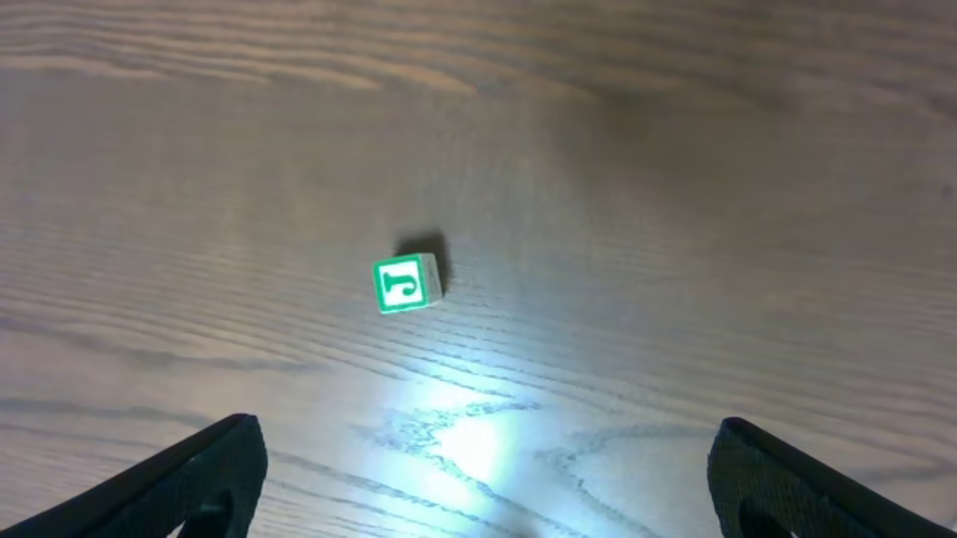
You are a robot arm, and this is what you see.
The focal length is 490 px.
### What is the current distance between the fingertips and the green-framed letter block at [404, 281]? Measure in cm.
18.0 centimeters.

